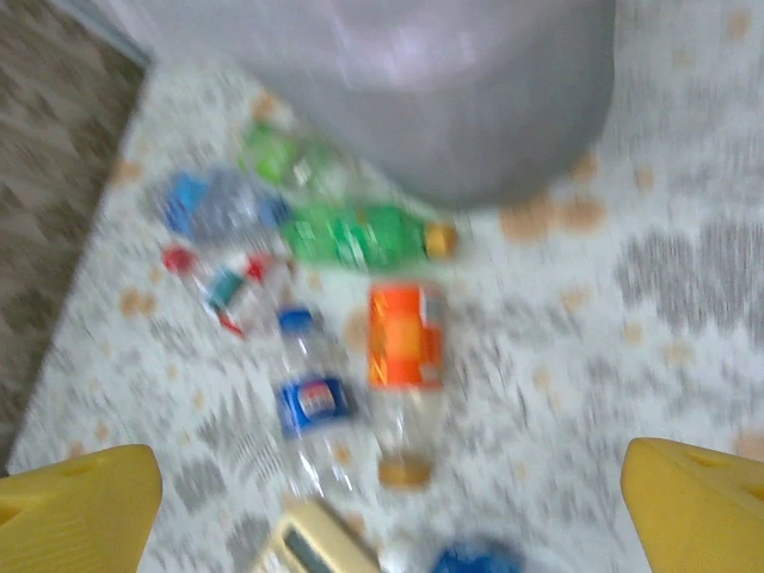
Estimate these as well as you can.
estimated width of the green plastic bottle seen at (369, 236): 5.3 centimetres.
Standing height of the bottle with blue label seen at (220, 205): 5.0 centimetres.
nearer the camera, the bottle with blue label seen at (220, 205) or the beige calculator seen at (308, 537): The beige calculator.
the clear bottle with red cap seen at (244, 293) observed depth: 46.8 centimetres.
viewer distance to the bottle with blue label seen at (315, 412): 36.4 centimetres.
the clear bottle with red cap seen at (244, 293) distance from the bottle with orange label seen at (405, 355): 20.8 centimetres.
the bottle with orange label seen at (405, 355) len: 14.8 centimetres.
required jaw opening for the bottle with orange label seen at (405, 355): 5.3 centimetres.
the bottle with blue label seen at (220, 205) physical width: 8.2 centimetres.
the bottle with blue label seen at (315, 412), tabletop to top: 6.0 centimetres.
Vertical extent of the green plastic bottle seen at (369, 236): 6.2 centimetres.
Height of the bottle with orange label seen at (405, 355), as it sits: 6.2 centimetres.
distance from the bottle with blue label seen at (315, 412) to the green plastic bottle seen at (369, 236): 14.5 centimetres.
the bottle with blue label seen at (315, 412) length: 16.4 centimetres.
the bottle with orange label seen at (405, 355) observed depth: 33.8 centimetres.
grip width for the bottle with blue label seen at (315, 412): 5.8 centimetres.
